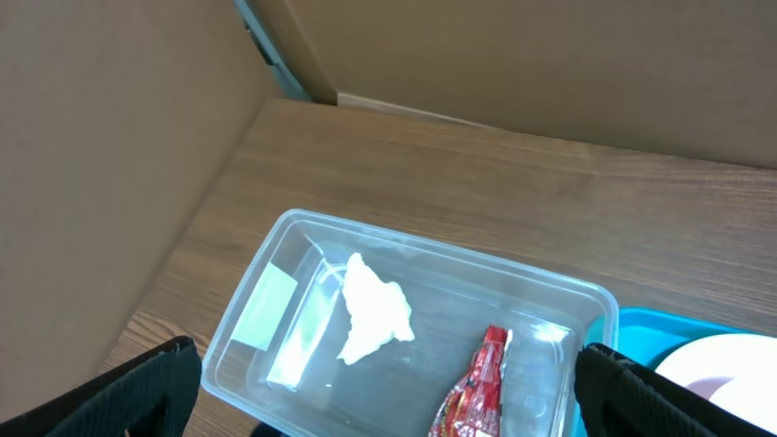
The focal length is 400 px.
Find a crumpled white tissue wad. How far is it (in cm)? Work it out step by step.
Position in the image: (373, 318)
Edge pixels: (346, 308), (410, 312)
Size in pixels = √((410 - 346)² + (312 - 308)²) = 64 px
Real size ≈ 6.5 cm
Distance = focal length · real size / size in pixels = 400 · 6.5 / 64 = 40.6 cm
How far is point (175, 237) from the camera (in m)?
0.57
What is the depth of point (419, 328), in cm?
42.0
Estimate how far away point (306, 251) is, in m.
0.45
